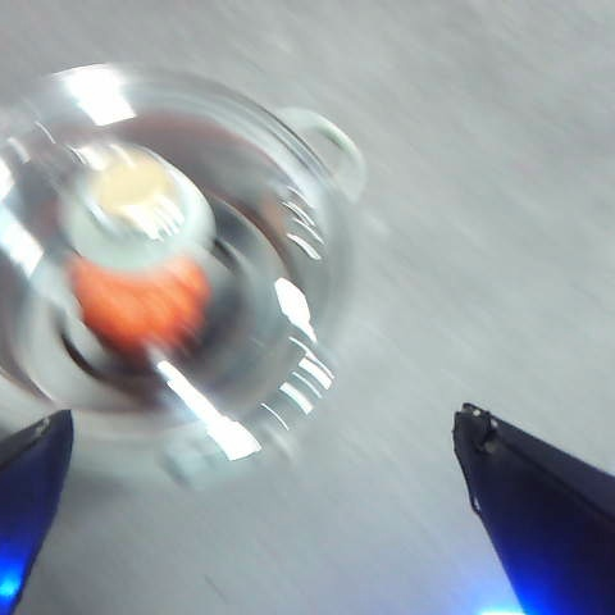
From the camera's view, which side of the pumpkin at (x=137, y=301) should I push, right or left, to slide it away from the lid at (x=269, y=255)?
Answer:
Right
If you packed items into a bag while scanning the picture left to right, would the pumpkin at (x=137, y=301) go in after the lid at (x=269, y=255)?
Answer:
No
